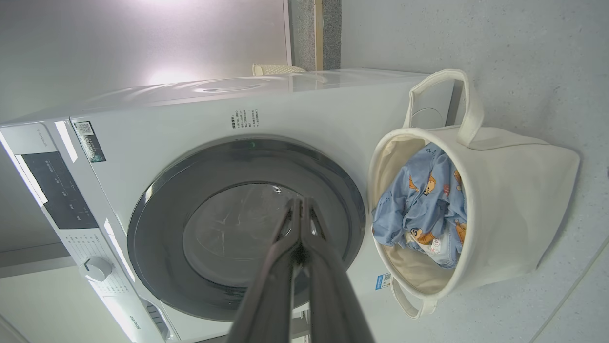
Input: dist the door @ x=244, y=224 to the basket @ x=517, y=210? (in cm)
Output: 47.0 cm.
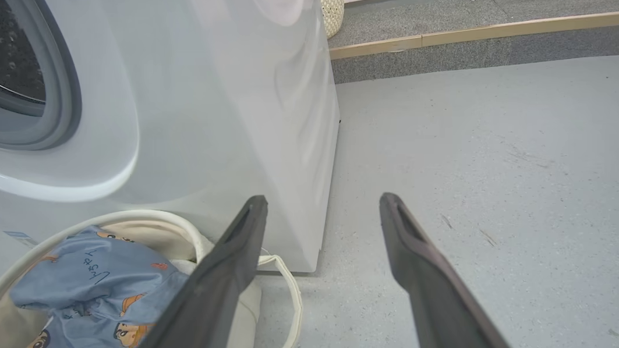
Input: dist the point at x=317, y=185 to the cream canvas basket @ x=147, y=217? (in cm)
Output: 25.2 cm.
